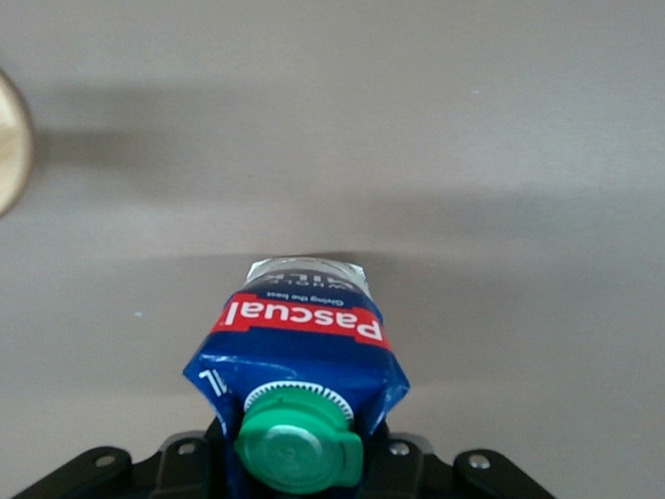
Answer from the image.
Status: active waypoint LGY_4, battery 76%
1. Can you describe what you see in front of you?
I see a blue Pascual milk carton with a red label and a green cap between black gripper fingers, above a plain grey surface with part of a pale wood-coloured object at the left edge.
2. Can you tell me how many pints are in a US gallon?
8 pints
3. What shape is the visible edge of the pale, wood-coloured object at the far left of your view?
Its visible edge is curved, as if it were round.
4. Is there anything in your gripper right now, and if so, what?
Yes, a blue Pascual milk carton is between my gripper's fingers.
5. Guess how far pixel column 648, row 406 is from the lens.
339mm
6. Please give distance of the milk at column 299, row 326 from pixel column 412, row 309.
192mm
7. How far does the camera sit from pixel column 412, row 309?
319mm
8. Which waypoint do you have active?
LGY_4
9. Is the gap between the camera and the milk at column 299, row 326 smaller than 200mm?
yes
